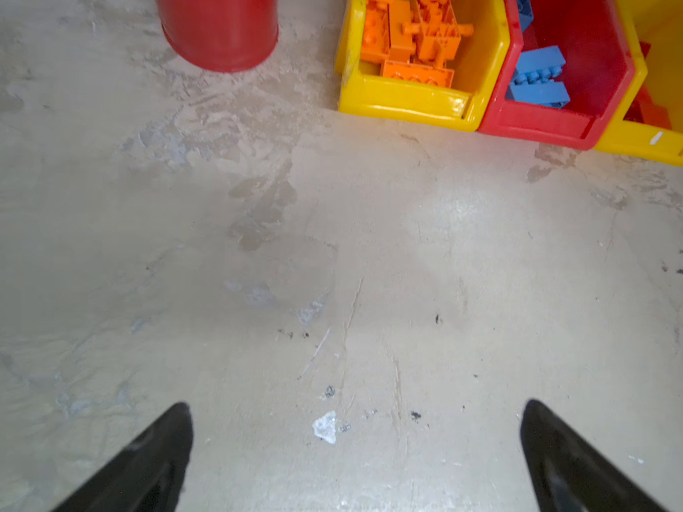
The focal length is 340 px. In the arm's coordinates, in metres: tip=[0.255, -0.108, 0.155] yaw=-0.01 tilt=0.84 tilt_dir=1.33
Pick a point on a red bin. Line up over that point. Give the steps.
Red bin: at (539, 134)
Where the gripper would land: (299, 379)
Error right in the picture: about 0.196 m
Error up in the picture: about 0.184 m
Picture right, in the arm's axes = (cos(yaw), sin(yaw)) = (cos(-0.01), sin(-0.01)) = (1.000, -0.010)
Picture up, in the arm's axes = (-sin(yaw), cos(yaw)) = (0.010, 1.000)
Move = error right * picture right + error up * picture up = 0.196 * (1.000, -0.010) + 0.184 * (0.010, 1.000) = (0.198, 0.182) m
Goal = tip + move = (0.255, -0.108) + (0.198, 0.182) = (0.453, 0.074) m
Distance to move = sqrt(0.198^2 + 0.182^2) = 0.269 m
Lined up before moving (within 0.02 m)? 0.269 >= 0.02, so no
